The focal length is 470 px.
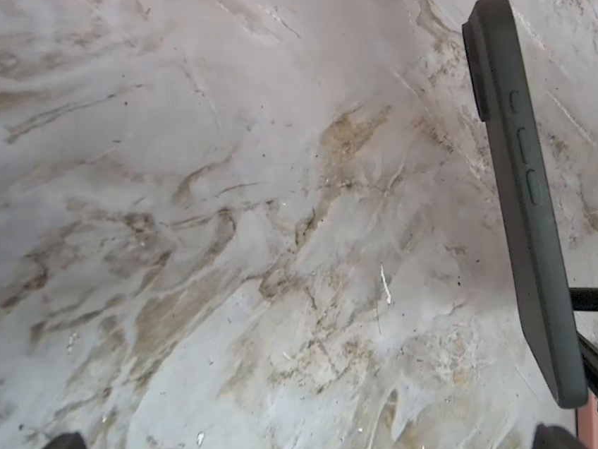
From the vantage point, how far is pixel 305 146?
235 millimetres

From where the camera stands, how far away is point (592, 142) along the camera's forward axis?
379 mm

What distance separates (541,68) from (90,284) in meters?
0.35

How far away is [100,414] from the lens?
0.17m

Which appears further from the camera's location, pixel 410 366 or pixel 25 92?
pixel 410 366

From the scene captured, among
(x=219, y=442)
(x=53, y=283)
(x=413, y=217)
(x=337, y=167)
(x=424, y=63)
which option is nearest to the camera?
(x=53, y=283)

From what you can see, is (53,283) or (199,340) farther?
(199,340)

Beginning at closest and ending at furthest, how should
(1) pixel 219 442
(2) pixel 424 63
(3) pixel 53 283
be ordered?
1. (3) pixel 53 283
2. (1) pixel 219 442
3. (2) pixel 424 63

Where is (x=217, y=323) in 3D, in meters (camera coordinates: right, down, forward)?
(-0.033, 0.037, 0.199)

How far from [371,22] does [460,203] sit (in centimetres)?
11.4

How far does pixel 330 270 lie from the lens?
231 millimetres

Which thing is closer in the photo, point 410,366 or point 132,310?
point 132,310

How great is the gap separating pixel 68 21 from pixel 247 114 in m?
0.08

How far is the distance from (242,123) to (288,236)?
53 mm

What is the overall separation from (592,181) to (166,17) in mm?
336

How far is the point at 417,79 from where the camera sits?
28.4cm

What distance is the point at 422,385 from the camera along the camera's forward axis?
0.25 meters

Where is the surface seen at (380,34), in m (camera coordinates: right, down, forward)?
(0.049, -0.105, 0.274)

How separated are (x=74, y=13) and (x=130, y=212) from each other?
0.08 meters

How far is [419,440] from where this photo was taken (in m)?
0.24

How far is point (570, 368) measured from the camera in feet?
0.59

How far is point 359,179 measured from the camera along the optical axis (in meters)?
0.25

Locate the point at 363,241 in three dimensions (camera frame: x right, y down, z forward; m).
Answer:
(0.033, 0.008, 0.243)
